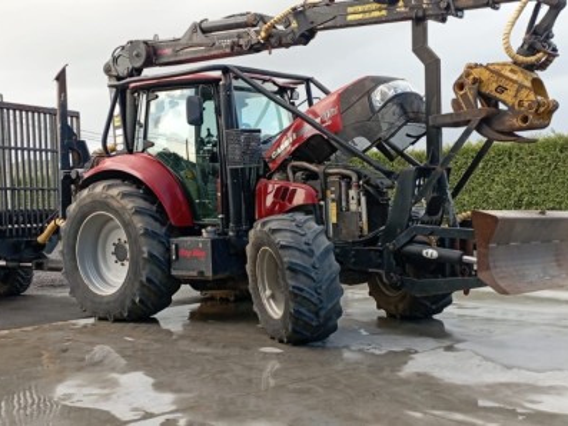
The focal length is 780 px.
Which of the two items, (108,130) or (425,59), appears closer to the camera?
(425,59)

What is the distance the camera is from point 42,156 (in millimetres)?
9799

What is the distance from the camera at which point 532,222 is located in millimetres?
6160

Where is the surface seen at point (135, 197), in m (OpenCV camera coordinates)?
(-1.40, -0.14, 7.23)

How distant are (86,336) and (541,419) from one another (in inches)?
159

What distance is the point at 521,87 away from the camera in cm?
575

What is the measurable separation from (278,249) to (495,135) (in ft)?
6.04

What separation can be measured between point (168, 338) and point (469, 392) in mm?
2862

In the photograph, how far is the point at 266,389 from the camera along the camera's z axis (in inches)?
187

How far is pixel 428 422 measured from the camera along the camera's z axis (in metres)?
4.06

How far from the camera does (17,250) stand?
9.25 metres

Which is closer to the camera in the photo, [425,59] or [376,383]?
[376,383]

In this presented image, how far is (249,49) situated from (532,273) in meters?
3.38

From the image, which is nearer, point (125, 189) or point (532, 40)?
point (532, 40)

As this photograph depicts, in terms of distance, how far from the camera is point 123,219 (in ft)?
23.7

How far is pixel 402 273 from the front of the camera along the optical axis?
669cm

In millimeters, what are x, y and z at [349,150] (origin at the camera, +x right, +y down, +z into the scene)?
(534, -509, 6437)

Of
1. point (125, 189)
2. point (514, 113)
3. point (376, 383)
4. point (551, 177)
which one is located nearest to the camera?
point (376, 383)

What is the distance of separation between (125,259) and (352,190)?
2454 millimetres

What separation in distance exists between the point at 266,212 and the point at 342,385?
234 centimetres

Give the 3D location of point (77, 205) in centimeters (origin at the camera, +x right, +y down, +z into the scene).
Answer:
(-208, -8, 770)

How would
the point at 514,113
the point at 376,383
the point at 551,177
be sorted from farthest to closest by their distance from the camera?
the point at 551,177 → the point at 514,113 → the point at 376,383

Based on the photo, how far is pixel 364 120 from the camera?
6.54 m
